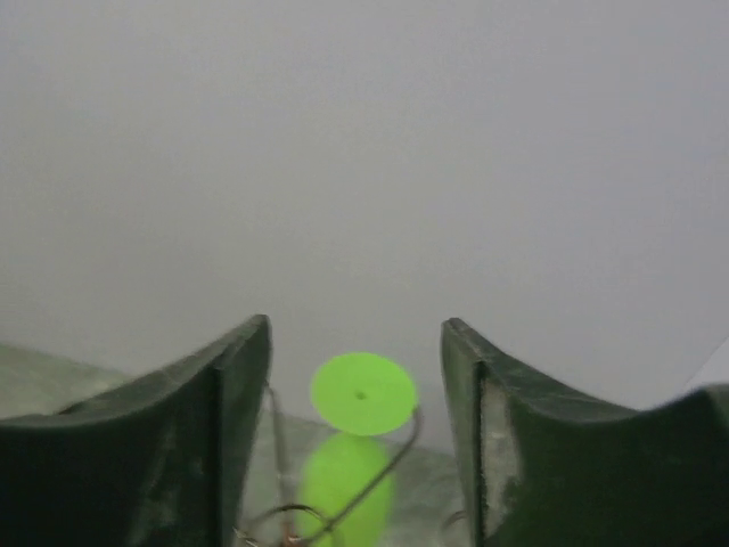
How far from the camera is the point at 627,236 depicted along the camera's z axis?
0.40 metres

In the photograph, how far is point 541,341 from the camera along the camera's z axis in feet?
1.61

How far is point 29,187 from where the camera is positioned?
0.51 m

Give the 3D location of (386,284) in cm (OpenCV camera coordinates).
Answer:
(1.5, 1.5, 49.4)

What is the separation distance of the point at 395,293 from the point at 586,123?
25.1cm

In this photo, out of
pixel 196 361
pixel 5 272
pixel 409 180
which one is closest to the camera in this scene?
pixel 196 361

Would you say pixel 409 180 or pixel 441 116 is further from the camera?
pixel 409 180

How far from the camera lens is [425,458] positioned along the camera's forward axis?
2.131 ft

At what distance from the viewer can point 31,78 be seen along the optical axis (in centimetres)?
42.7

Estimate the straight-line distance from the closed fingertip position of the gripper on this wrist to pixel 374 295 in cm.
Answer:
35.9

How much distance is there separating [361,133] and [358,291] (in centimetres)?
18.4

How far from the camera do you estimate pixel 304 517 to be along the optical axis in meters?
0.27

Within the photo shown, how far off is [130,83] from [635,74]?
42.6 cm

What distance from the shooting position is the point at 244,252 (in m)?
0.51

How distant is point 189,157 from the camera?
0.45m

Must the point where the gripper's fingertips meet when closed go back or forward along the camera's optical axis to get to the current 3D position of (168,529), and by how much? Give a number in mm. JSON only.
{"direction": "back", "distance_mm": 70}

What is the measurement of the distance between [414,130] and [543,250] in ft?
0.55

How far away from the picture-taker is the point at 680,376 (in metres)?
0.47

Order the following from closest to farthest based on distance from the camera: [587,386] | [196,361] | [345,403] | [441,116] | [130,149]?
[196,361]
[345,403]
[441,116]
[130,149]
[587,386]

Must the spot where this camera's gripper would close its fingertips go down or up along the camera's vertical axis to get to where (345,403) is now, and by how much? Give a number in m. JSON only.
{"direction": "down", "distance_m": 0.076}

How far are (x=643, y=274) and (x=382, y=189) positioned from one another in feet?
0.84

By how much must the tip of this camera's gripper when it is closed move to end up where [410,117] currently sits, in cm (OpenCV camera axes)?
(3.5, -14.5, 22.8)

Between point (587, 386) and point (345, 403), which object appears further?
point (587, 386)

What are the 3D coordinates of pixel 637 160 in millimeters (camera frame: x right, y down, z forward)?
(211, -88, 355)

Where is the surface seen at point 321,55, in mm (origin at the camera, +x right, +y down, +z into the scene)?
(-42, -175, 362)

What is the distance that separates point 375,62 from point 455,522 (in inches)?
21.67

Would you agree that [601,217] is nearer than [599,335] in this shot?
Yes
